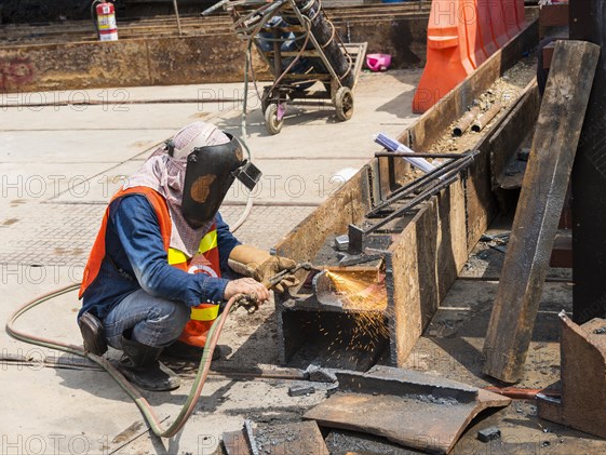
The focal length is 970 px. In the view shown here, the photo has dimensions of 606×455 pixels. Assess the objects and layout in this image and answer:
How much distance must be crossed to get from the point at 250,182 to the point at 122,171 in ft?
16.2

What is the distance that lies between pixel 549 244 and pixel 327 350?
133 cm

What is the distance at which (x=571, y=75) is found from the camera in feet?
15.1

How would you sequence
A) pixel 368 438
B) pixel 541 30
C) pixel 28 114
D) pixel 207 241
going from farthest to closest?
pixel 28 114, pixel 541 30, pixel 207 241, pixel 368 438

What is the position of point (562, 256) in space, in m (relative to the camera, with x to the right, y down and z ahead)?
(1.41, 0.16, 5.25)

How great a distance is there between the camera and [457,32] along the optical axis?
1081cm

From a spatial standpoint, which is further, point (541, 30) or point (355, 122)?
point (355, 122)

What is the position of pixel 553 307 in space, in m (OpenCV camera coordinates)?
(1.43, 0.46, 5.55)

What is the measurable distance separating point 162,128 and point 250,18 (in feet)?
7.61

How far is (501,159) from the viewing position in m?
7.66

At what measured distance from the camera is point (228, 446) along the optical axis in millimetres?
4137

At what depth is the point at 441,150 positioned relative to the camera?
7.71 meters

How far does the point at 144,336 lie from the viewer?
4797mm

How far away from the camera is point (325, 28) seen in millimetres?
10461

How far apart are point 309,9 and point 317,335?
18.1 ft

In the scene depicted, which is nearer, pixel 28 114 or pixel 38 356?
pixel 38 356

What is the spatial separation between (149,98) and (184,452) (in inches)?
379

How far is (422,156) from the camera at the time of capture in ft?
20.1

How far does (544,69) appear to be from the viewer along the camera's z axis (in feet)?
19.1

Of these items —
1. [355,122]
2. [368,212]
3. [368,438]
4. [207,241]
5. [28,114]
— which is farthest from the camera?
[28,114]

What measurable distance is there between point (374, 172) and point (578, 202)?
1856mm

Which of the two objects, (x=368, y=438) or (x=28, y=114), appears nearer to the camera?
(x=368, y=438)

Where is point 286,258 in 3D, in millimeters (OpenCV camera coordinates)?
(-83, 161, 4981)
